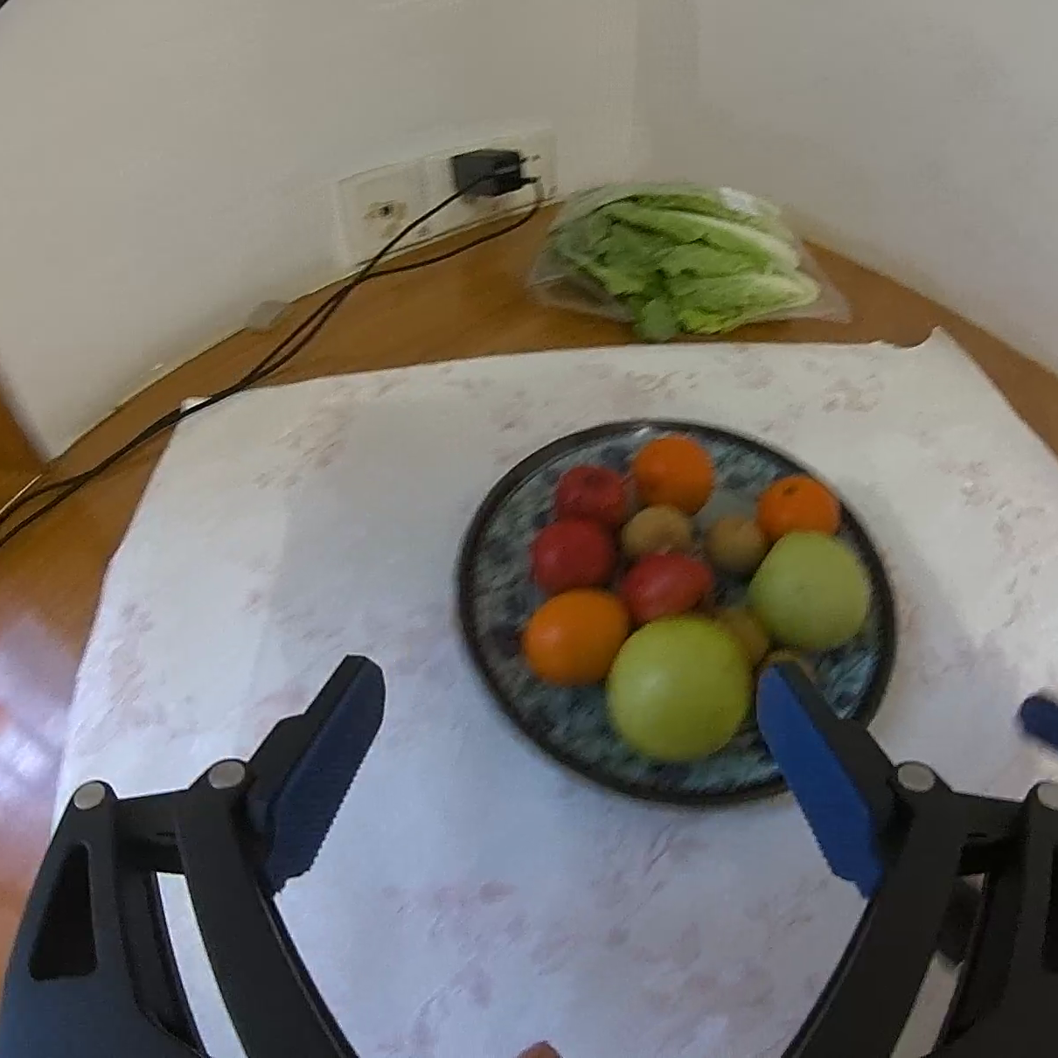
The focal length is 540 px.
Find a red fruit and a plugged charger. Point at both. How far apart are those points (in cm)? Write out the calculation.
Red fruit: pixel (573, 554), depth ≈ 18.8 cm
Plugged charger: pixel (481, 171), depth ≈ 41.6 cm
Offset across the image ≈ 34.1 cm
Depth offset = 41.6 − 18.8 = 22.8 cm
Straight-line distance = √(offset across the image² + depth offset²) = √(34.1² + 22.8²) = 41.0 cm
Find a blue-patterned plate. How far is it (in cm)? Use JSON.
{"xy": [568, 720], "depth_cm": 17.0}
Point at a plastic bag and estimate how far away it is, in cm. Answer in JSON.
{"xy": [665, 258], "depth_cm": 34.4}
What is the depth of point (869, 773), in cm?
7.0
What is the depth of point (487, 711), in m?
0.180
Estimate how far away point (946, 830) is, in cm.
5.4
